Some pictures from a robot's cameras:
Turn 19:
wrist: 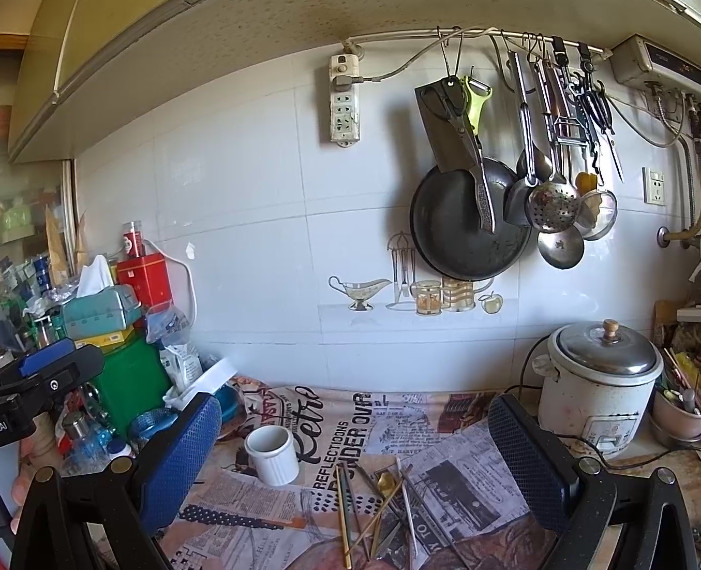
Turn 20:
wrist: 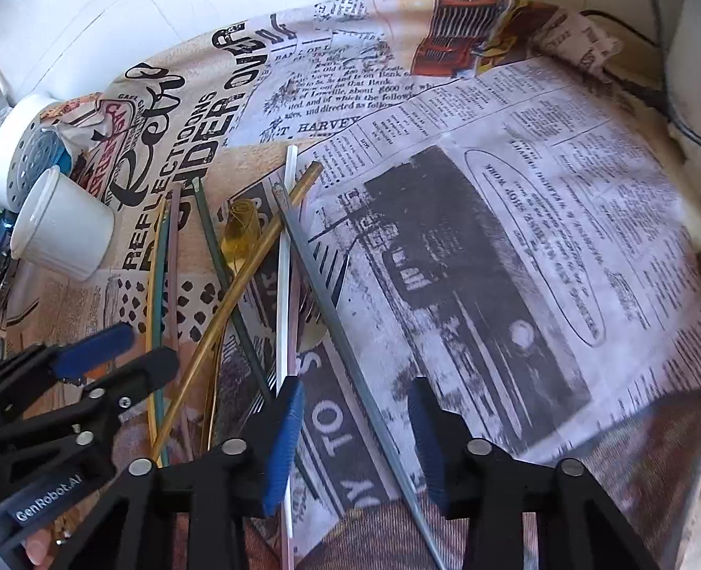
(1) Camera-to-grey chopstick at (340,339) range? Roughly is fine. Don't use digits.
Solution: One hundred fifty-six millimetres.
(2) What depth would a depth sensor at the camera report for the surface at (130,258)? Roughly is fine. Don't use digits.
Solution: Two hundred twenty-three millimetres.
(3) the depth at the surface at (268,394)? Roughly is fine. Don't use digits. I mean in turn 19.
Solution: Seven hundred fifty-three millimetres.
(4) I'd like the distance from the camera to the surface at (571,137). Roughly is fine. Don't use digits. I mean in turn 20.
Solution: One hundred sixty-three millimetres.
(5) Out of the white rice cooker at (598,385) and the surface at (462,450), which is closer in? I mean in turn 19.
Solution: The white rice cooker at (598,385).
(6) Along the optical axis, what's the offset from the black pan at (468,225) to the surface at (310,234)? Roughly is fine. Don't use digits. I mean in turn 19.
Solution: One hundred forty millimetres.
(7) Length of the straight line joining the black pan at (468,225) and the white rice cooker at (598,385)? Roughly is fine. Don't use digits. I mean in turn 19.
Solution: Three hundred fifty-five millimetres.
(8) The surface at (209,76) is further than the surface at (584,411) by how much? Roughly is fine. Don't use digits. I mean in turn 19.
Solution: One hundred eighty-two millimetres.
